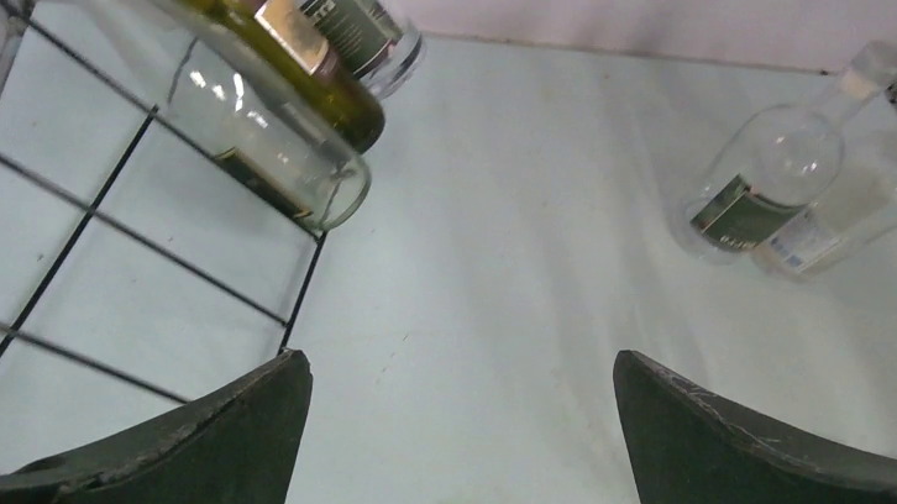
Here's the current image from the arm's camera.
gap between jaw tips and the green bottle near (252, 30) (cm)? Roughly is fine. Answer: Something like 37 centimetres.
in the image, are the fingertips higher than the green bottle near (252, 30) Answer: No.
